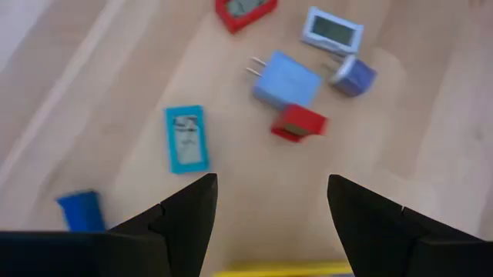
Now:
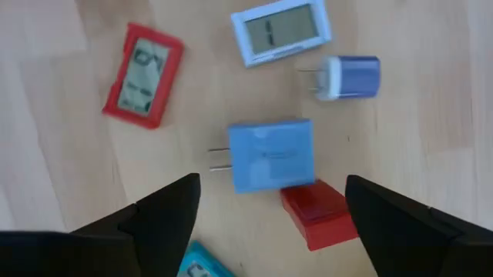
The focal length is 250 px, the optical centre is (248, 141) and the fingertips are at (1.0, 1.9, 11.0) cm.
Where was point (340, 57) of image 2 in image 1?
[356, 57]
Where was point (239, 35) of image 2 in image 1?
[309, 19]
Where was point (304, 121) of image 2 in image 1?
[316, 76]
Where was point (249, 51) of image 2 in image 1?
[308, 30]
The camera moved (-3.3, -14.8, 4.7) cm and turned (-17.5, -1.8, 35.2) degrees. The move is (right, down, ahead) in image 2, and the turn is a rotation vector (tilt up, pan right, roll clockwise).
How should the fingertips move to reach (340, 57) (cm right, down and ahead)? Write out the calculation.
Match in image 1: (356, 57)
Lens distortion: small
Corrected for the turn = (356, 57) rotated by (17.5, 1.8, -35.2) degrees = (279, -104)
Parallax in y = -104 - 57 = -161 px
Pixels from centre = -104 - 141 = -245 px
Depth = (focal length * move down - pixels from centre * move ahead) / parallax = (250 * (-14.8) - (-245) * 4.7) / (-161) = (-3700 - (-1151.5)) / (-161) = -2548.5 / (-161) = 15.8 cm
Right of the camera = (x - centre x) * depth / focal length = (340 - 248) * 15.8 / 250 = 5.8 cm
Down from the camera = (y - centre y) * depth / focal length = (57 - 141) * 15.8 / 250 = -5.3 cm
From the fingertips = (right, down, depth) - fingertips = (5.8, -5.3, 15.8) - (1.0, 1.9, 11.0) = (4.8, -7.2, 4.8) cm
Would the fingertips close on that exact spot? no
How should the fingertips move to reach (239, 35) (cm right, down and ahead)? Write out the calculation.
Match in image 1: (309, 19)
Lens distortion: small
Corrected for the turn = (309, 19) rotated by (17.5, 1.8, -35.2) degrees = (204, -113)
Parallax in y = -113 - 35 = -148 px
Pixels from centre = -113 - 141 = -254 px
Depth = (focal length * move down - pixels from centre * move ahead) / parallax = (250 * (-14.8) - (-254) * 4.7) / (-148) = (-3700 - (-1193.8)) / (-148) = -2506.2 / (-148) = 16.9 cm
Right of the camera = (x - centre x) * depth / focal length = (239 - 248) * 16.9 / 250 = -0.6 cm
Down from the camera = (y - centre y) * depth / focal length = (35 - 141) * 16.9 / 250 = -7.2 cm
From the fingertips = (right, down, depth) - fingertips = (-0.6, -7.2, 16.9) - (1.0, 1.9, 11.0) = (-1.6, -9.1, 5.9) cm
Would the fingertips close on that exact spot? no
